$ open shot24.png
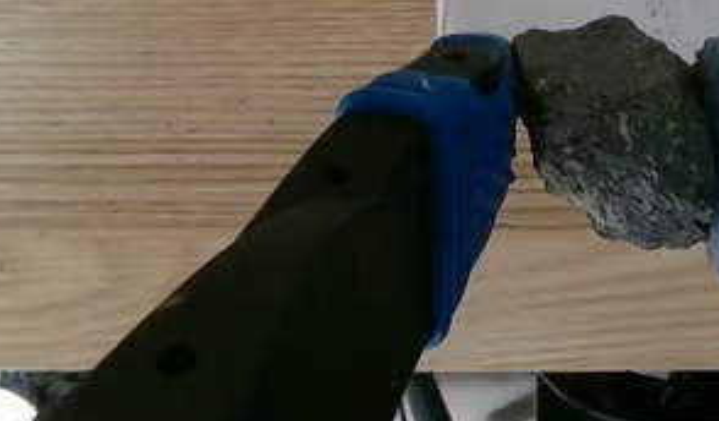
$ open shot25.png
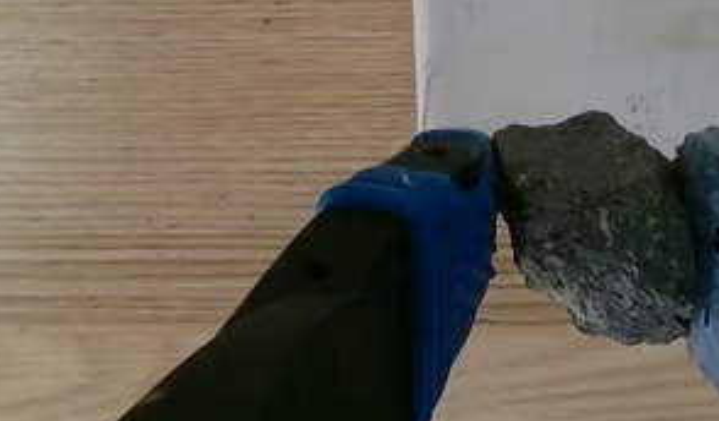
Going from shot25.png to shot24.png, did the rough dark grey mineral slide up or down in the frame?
Up.
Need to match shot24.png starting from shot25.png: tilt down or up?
Down.
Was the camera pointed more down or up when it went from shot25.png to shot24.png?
Down.
